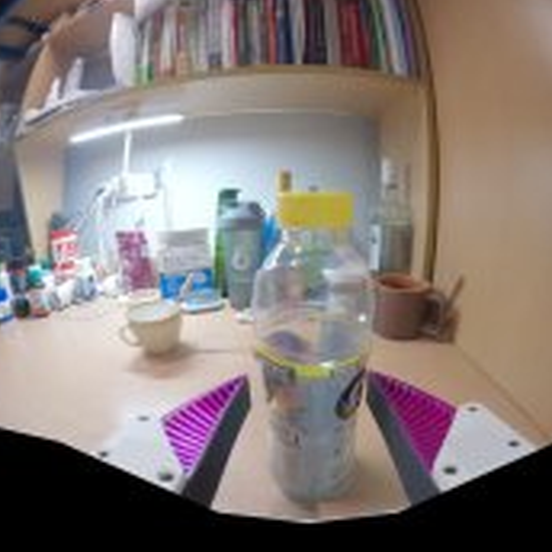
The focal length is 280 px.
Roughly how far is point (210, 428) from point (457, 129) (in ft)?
1.68

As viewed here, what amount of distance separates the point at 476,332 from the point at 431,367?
3.60 inches

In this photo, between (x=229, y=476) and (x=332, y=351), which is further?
(x=229, y=476)

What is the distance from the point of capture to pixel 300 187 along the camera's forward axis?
814mm

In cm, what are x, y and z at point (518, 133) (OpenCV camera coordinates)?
(29.5, -18.0, 21.0)

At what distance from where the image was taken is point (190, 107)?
21.98 inches

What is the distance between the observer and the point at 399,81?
0.39 m

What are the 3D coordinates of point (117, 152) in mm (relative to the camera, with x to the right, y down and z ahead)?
(-563, -412, 779)

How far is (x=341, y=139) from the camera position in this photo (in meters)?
0.77

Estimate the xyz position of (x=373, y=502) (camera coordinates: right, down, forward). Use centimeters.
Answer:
(7.4, 19.2, 16.4)

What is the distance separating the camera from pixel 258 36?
399 mm

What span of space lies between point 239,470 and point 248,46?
0.66 meters

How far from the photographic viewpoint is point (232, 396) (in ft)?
0.41

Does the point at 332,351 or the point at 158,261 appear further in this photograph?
the point at 158,261

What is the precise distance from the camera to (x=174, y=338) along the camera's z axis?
1.359 feet

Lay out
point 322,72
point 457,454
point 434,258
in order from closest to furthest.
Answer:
point 457,454
point 322,72
point 434,258

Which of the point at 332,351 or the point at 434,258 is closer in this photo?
the point at 332,351

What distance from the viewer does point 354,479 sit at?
194mm

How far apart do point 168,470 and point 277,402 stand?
9.5cm

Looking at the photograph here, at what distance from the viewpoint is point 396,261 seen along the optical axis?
538 mm

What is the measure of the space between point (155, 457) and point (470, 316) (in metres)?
0.45

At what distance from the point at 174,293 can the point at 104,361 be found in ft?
0.90

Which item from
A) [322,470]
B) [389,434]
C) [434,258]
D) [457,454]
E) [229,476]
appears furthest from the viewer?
[434,258]
